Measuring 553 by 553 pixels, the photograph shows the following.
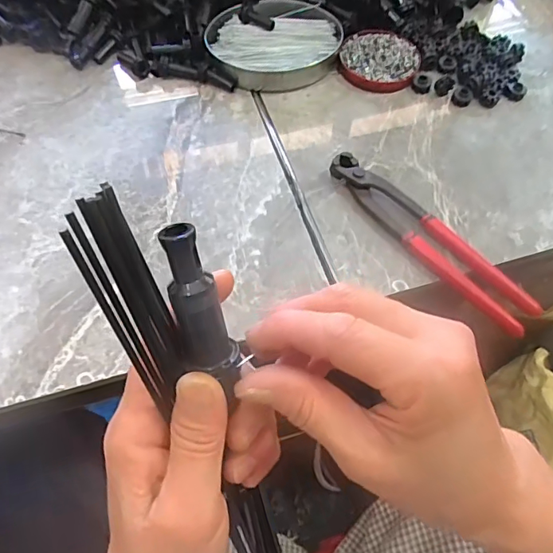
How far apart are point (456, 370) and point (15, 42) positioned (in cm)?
53.8

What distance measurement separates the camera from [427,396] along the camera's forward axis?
0.170m

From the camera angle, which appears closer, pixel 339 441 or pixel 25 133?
pixel 339 441

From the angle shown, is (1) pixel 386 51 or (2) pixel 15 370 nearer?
(2) pixel 15 370

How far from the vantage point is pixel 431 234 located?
39.3 centimetres

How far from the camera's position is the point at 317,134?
45.1cm

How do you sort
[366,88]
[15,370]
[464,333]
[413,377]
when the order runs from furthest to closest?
[366,88] > [15,370] > [464,333] > [413,377]

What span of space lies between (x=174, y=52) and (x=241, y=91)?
7.5cm

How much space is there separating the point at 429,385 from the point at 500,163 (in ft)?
1.101

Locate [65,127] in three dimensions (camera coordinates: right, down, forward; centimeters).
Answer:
(-19.5, -13.7, 44.3)

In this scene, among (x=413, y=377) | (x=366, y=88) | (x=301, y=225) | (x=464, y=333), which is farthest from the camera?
(x=366, y=88)

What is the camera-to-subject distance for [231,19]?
497mm

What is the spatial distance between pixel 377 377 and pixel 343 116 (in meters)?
0.347

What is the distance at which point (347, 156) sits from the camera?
0.418 meters

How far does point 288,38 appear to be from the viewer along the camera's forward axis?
0.486 m

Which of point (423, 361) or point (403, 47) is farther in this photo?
point (403, 47)

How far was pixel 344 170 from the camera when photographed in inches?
16.19

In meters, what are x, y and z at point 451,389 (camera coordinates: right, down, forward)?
(0.062, 0.040, 0.170)

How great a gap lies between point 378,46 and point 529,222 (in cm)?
23.6

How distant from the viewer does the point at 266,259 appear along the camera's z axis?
385 millimetres

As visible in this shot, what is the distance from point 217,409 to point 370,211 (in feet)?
0.864

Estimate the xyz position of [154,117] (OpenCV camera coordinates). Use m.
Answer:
(-0.115, -0.150, 0.454)

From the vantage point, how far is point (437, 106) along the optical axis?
0.473 m
